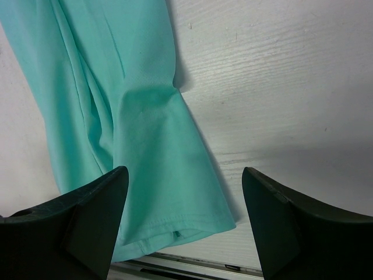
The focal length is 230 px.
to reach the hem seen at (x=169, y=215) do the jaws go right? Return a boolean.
false

